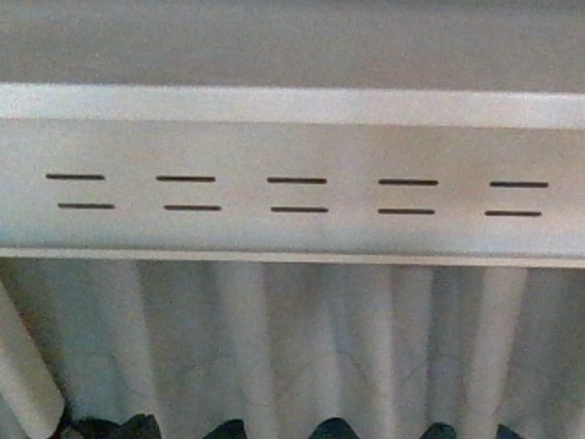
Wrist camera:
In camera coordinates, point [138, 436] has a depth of 93 millimetres.
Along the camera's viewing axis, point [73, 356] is 769 millimetres out.
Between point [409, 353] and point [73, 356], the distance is 358 millimetres.
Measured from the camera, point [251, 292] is 689 millimetres away.
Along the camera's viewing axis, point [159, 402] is 785 millimetres out.
